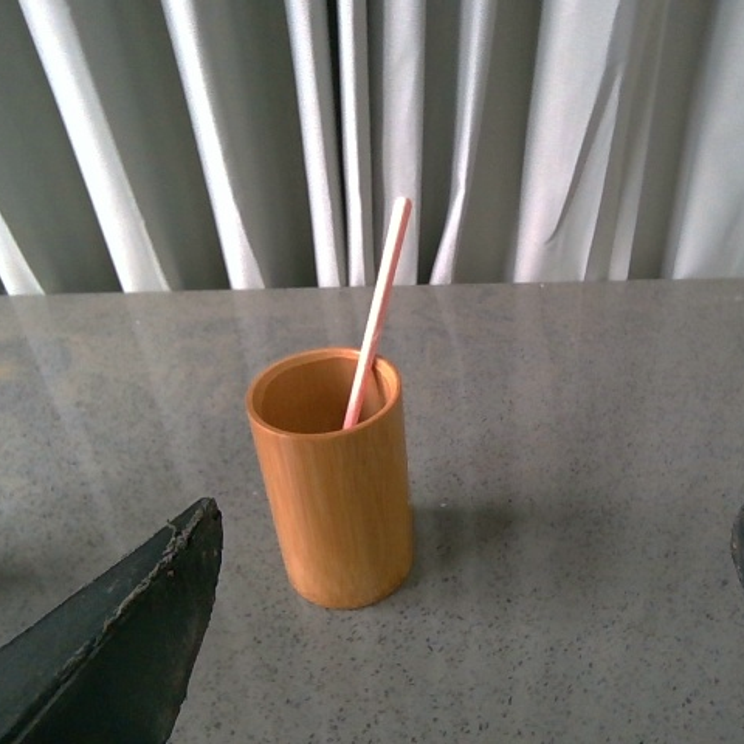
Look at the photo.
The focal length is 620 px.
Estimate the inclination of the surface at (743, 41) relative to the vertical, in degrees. 2 degrees.
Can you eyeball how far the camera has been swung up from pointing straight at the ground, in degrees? 57 degrees.
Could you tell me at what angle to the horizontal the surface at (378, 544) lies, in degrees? 90 degrees.
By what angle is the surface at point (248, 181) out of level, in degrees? 90 degrees.
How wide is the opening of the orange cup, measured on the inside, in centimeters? 7.8 centimeters.
